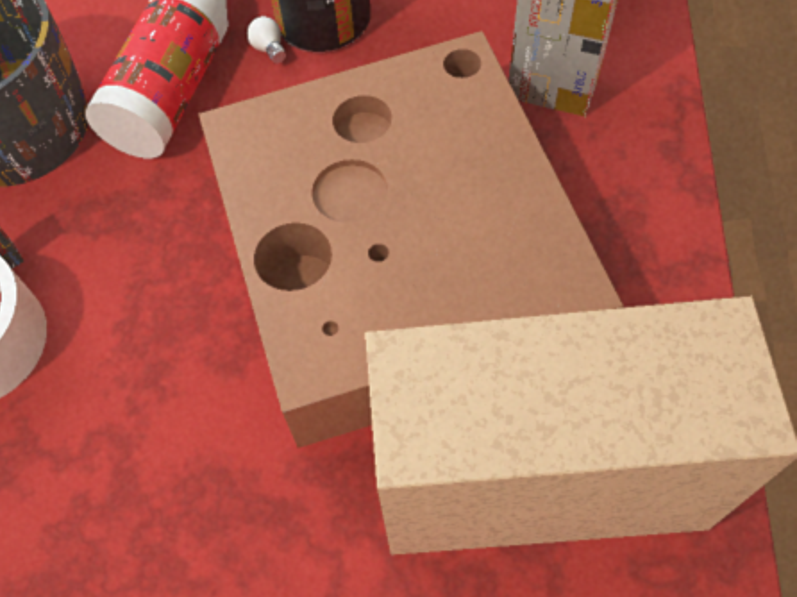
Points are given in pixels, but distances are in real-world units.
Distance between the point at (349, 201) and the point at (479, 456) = 9 inches
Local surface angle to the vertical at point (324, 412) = 0°
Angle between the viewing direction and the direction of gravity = 28°
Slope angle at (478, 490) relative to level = 90°
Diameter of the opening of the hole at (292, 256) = 2 inches
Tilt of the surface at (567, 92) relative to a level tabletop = 90°
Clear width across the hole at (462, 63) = 1 inch
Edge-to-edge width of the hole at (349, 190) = 2 inches
